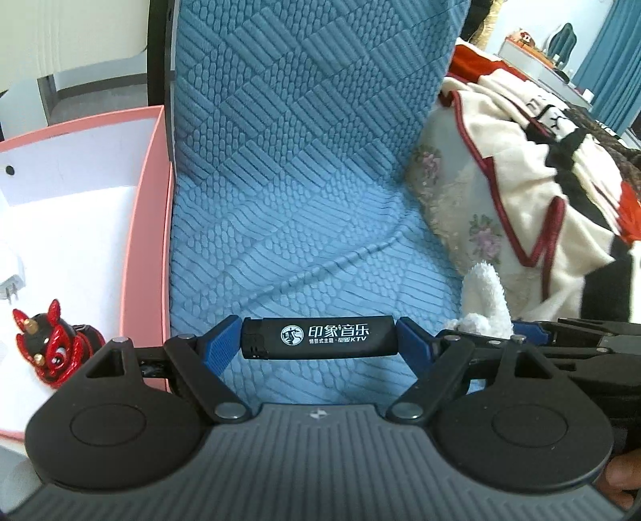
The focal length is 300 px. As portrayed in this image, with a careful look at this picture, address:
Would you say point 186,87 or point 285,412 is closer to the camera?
point 285,412

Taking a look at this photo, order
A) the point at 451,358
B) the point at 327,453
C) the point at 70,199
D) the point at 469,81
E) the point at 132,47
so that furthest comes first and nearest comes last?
the point at 469,81, the point at 70,199, the point at 132,47, the point at 451,358, the point at 327,453

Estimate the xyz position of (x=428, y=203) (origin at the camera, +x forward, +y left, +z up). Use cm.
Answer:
(45.6, -18.0, 8.0)

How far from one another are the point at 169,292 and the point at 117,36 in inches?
12.78

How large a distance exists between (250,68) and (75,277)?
1.086 ft

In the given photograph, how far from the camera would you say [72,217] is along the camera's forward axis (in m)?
0.32

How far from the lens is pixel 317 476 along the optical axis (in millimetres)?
42

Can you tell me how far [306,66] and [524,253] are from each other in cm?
35.2

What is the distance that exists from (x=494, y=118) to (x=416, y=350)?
1.391 feet

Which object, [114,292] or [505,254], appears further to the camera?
[505,254]

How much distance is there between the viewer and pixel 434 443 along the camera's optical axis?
4.9 cm

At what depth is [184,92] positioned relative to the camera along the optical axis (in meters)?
0.30

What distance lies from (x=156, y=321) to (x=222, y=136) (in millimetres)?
256

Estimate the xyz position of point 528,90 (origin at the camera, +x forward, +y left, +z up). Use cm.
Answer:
(39.2, -39.4, 30.3)

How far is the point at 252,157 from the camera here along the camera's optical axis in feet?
1.30

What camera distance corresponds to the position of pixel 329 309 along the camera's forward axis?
326 mm

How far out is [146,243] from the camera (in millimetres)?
218

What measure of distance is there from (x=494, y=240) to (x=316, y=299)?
9.52 inches

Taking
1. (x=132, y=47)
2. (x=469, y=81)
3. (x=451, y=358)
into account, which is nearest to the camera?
(x=451, y=358)

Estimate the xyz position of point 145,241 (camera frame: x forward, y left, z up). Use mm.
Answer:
(219, 142, 9)

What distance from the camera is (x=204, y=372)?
0.08 metres

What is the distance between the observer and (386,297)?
13.84 inches
